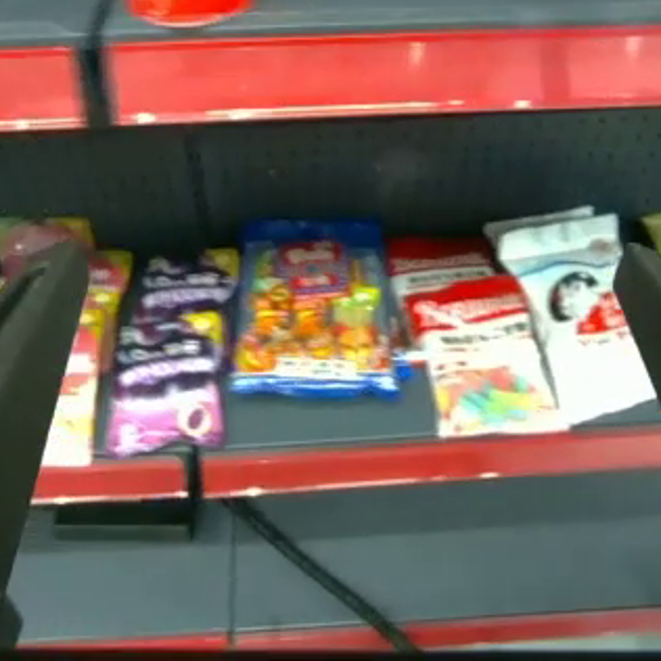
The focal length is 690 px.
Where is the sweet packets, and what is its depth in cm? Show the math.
Pixel: (306, 306)
Edge pixels: (237, 308), (390, 308)
Span in pixels = 390 − 237 = 153 px
Actual span ≈ 15.7 cm
Depth = focal length × actual span ÷ span in pixels = 690 × 15.7 ÷ 153 = 70.8 cm
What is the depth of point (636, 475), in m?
1.028
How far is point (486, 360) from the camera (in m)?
0.660
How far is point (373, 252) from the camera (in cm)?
76.5
